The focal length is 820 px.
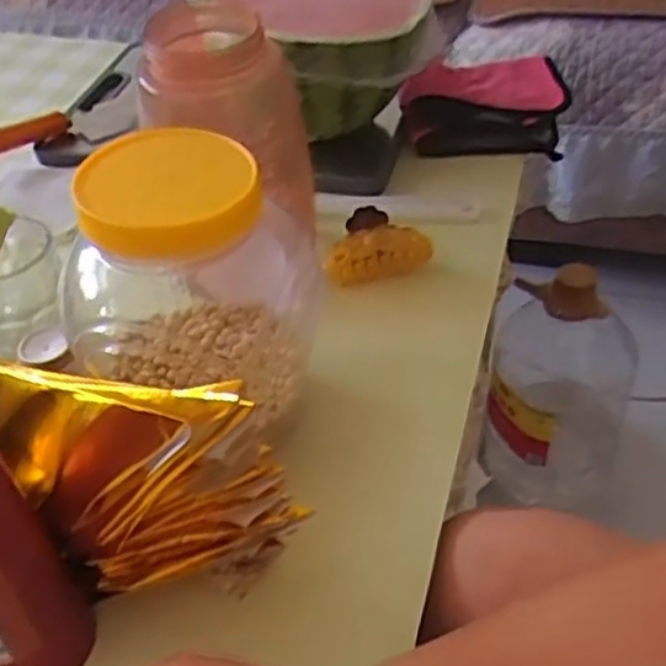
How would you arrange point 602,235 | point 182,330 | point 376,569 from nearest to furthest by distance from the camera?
point 376,569 < point 182,330 < point 602,235

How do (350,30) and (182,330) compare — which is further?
(350,30)

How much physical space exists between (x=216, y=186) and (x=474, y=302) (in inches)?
11.57

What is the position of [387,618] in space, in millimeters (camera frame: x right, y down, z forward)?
(32, 167, 478)

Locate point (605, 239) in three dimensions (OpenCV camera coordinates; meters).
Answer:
(0.449, -0.154, 1.356)

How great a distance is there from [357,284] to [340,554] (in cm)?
22.4

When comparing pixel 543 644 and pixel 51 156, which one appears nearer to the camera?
pixel 543 644

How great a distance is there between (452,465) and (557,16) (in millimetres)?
809

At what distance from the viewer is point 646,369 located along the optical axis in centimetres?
120.5

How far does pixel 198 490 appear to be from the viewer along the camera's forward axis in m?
0.432

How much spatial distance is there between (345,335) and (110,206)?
238 mm

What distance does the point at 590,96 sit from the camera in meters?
1.148

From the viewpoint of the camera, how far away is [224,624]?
460mm

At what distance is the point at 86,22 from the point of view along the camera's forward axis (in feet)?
4.318

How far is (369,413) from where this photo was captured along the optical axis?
57.7 centimetres

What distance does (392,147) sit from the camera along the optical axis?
0.764 m

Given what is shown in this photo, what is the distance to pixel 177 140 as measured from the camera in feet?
1.466

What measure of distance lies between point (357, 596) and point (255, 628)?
62 millimetres

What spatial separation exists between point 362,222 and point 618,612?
363 millimetres

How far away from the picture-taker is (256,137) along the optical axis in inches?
21.51

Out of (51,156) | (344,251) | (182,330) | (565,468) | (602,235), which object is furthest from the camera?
(602,235)

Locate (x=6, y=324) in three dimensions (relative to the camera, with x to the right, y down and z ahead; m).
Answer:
(-0.224, -0.006, 0.570)

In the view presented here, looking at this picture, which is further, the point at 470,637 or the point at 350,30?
the point at 350,30
